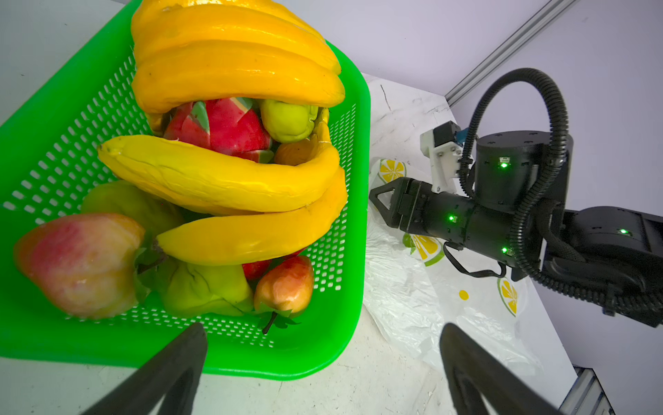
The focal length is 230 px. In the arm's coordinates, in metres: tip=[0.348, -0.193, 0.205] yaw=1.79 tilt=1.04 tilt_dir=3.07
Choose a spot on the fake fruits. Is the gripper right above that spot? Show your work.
Fake fruits: at (233, 187)
Spot straight below the gripper: (260, 341)
Error right in the picture ≈ -0.042 m
Error up in the picture ≈ 0.087 m
Picture right, in the arm's axes = (cos(yaw), sin(yaw)) = (cos(1.79), sin(1.79)) = (-0.217, 0.976)
Picture up, in the arm's axes = (-sin(yaw), cos(yaw)) = (-0.976, -0.217)
Move = error right · picture right + error up · picture up = -0.042 · (-0.217, 0.976) + 0.087 · (-0.976, -0.217) = (-0.076, -0.060) m
Target = tip + move = (0.348, -0.193) + (-0.076, -0.060) = (0.272, -0.253) m
Length of the move = √((-0.076)² + (-0.060)²) = 0.097 m
Lined up (within 0.02 m)? 0.097 ≥ 0.02, so no
